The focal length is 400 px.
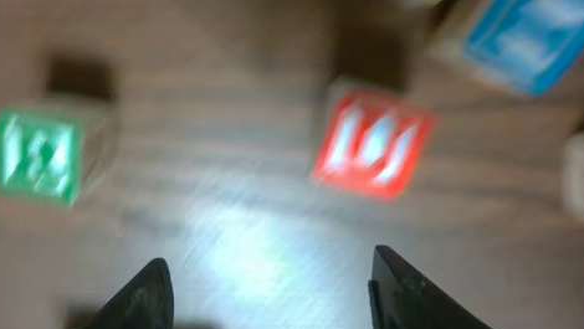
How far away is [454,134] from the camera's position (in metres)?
0.163

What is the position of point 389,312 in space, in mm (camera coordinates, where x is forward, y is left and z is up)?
(88, -20, -31)

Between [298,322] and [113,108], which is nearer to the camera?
[113,108]

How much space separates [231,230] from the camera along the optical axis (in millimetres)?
176

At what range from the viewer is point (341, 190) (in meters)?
0.170

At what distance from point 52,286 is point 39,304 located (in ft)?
0.046

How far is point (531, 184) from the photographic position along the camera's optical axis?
17.0 centimetres

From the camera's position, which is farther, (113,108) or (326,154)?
(113,108)

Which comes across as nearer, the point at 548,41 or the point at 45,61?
the point at 548,41

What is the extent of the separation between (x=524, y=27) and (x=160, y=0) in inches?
4.79

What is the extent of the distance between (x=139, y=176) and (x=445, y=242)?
133 millimetres

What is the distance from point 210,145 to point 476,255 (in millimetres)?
122

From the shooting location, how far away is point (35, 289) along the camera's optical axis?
18.6 cm

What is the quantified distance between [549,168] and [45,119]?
0.191 meters

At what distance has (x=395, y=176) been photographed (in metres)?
0.136

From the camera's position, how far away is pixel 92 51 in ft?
0.494

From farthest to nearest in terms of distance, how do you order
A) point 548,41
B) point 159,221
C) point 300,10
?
point 159,221 → point 300,10 → point 548,41

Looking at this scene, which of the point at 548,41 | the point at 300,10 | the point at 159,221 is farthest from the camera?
the point at 159,221

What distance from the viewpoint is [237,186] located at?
169mm

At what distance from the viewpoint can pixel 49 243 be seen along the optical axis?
0.586 feet

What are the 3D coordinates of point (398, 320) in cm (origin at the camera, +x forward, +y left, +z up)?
(8.4, -2.1, -3.1)

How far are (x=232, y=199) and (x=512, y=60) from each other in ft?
0.369

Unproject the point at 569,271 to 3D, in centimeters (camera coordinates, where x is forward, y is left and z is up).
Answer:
(18.3, -11.7, -4.5)
